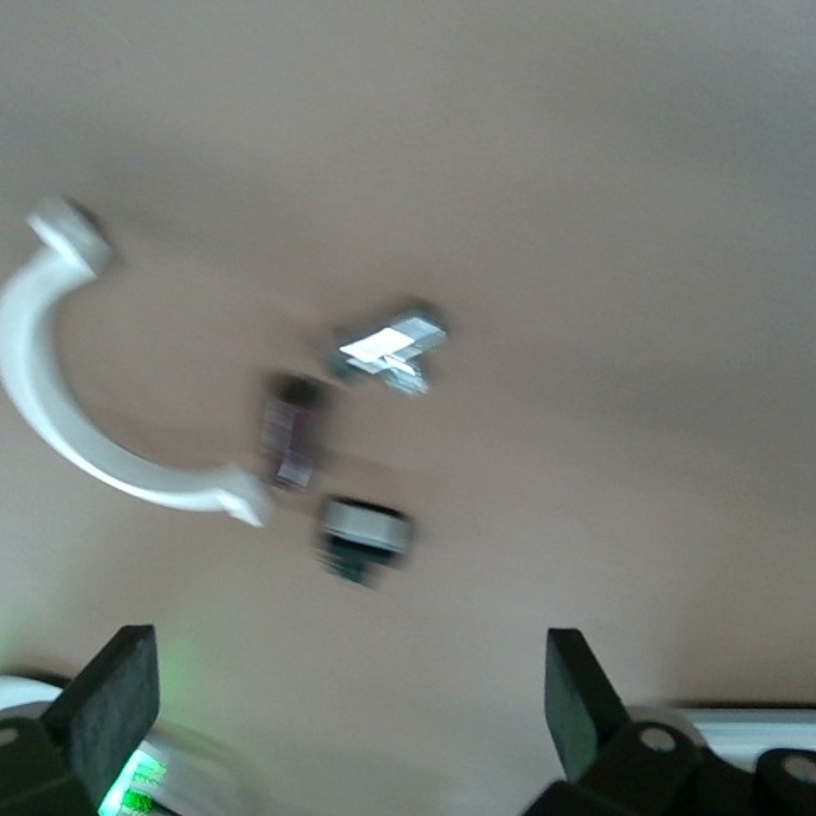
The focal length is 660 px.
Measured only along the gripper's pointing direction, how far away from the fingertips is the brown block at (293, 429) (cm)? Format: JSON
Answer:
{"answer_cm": 19.6}
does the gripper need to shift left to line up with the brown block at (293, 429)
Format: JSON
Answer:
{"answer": true}
